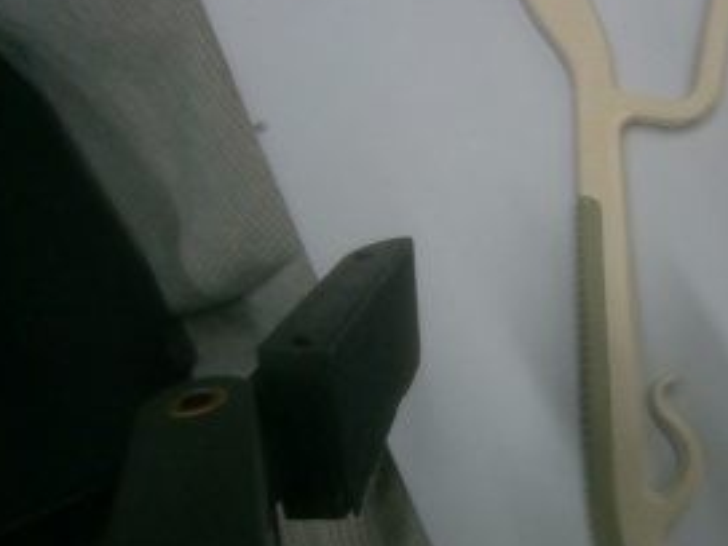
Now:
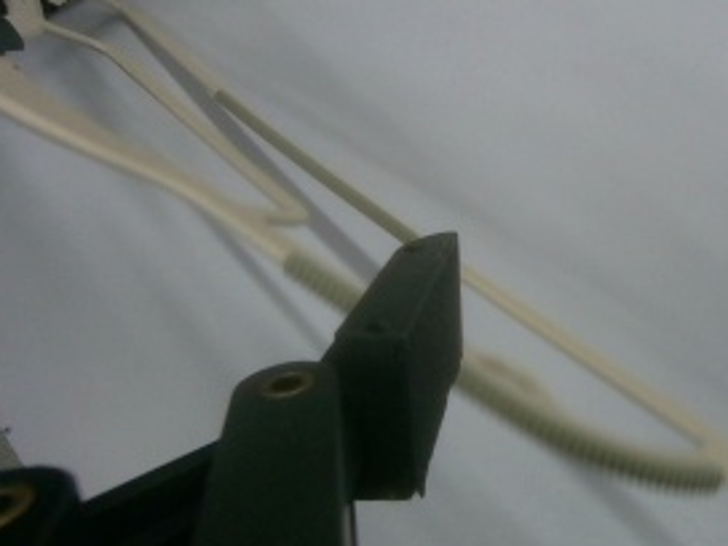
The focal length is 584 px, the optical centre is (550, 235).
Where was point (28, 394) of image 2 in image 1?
[285, 99]
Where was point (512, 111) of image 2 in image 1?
out of view
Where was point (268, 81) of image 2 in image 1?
out of view
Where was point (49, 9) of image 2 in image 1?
out of view
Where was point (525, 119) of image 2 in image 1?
out of view
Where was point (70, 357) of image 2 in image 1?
[354, 56]
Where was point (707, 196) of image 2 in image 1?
out of view
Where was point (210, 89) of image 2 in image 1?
out of view
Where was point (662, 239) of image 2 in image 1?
out of view
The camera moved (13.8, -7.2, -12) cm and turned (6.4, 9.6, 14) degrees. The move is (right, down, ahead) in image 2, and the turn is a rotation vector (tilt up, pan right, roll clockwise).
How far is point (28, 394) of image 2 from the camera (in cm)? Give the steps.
In image 1: (285, 99)
Lens distortion: small
Corrected for the turn = (285, 99) rotated by (-6.4, -9.6, -14) degrees = (142, 242)
Disparity in y = 242 - 394 = -152 px
Pixels from centre = 242 - 235 = 7 px
Depth = (focal length * move down - pixels from centre * move ahead) / disparity = (584 * (-7.2) - 7 * (-12)) / (-152) = (-4204.8 - (-84)) / (-152) = -4120.8 / (-152) = 27.1 cm
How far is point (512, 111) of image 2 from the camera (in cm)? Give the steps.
In image 1: out of view, so can't triangulate
Estimated depth ~ 31.9 cm
